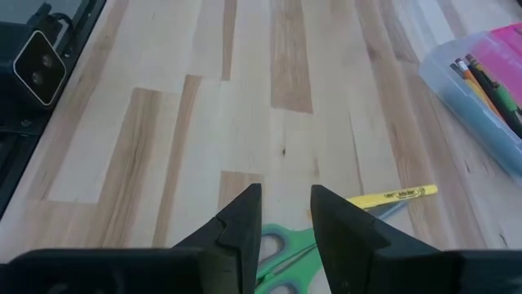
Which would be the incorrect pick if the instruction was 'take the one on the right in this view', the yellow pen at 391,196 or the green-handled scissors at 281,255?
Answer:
the green-handled scissors
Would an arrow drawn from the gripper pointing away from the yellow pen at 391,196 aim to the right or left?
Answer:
left
